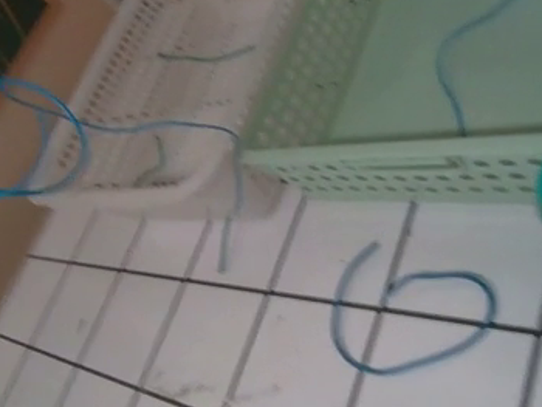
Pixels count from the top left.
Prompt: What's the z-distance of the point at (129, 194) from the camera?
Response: 0.458 m

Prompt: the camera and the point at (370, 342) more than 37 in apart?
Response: No

